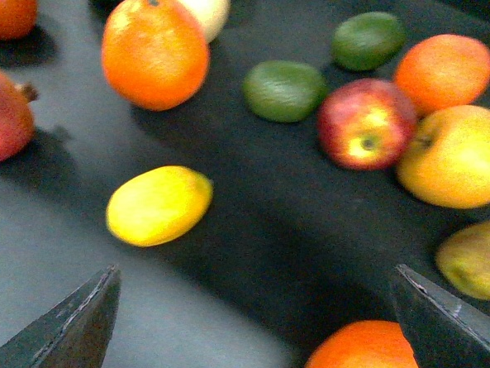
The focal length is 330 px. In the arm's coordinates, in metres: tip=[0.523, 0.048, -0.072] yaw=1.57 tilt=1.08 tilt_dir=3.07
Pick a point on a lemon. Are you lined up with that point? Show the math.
Lemon: at (160, 204)
Going straight down, the gripper lands at: (206, 348)
Gap right in the image ≈ -0.041 m
Gap up in the image ≈ 0.088 m
Image right, in the arm's axes = (cos(yaw), sin(yaw)) = (cos(1.57), sin(1.57)) = (0.001, 1.000)
Image up, in the arm's axes = (-sin(yaw), cos(yaw)) = (-1.000, 0.001)
Move = gap right * image right + gap up * image up = -0.041 * (0.001, 1.000) + 0.088 * (-1.000, 0.001) = (-0.088, -0.041) m
Target = tip + move = (0.523, 0.048) + (-0.088, -0.041) = (0.435, 0.007) m
Distance to move = sqrt((-0.088)^2 + (-0.041)^2) = 0.097 m
Lined up (within 0.02 m)? 0.097 >= 0.02, so no
